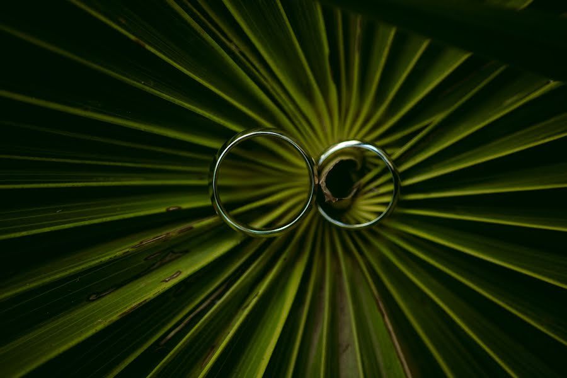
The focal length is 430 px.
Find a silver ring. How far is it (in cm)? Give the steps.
Position in the image: (215, 181)
Edges: (235, 136), (281, 232)
Apparent span = √((281 − 235)² + (232 − 136)²) = 106 px
True span ≈ 2.2 cm
Distance from the camera = focal length × true span ÷ apparent span = 430 × 2.2 ÷ 106 = 8.9 cm
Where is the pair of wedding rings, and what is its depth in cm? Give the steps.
Position in the image: (310, 177)
Edges: (208, 181), (397, 181)
Apparent span = 397 − 208 = 189 px
True span ≈ 4.0 cm
Distance from the camera = focal length × true span ÷ apparent span = 430 × 4.0 ÷ 189 = 9.1 cm
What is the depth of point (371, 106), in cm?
9.9
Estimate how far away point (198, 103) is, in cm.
9.1
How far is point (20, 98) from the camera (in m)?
0.079
